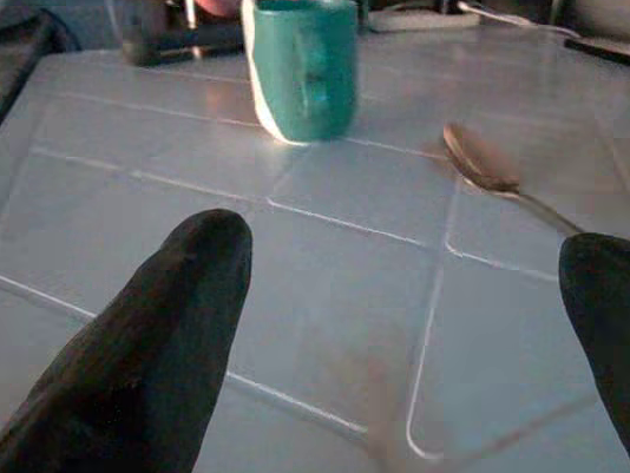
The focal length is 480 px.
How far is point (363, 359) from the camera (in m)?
0.180
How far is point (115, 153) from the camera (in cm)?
33.7
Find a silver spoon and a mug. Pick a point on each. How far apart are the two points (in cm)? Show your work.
Silver spoon: at (484, 169), depth ≈ 28.6 cm
Mug: at (301, 41), depth ≈ 29.1 cm
Offset across the image ≈ 13.5 cm
Depth offset = 29.1 - 28.6 = 0.5 cm
Total distance = √(offset across the image² + depth offset²) = √(13.5² + 0.5²) = 13.5 cm
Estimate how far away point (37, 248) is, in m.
0.240
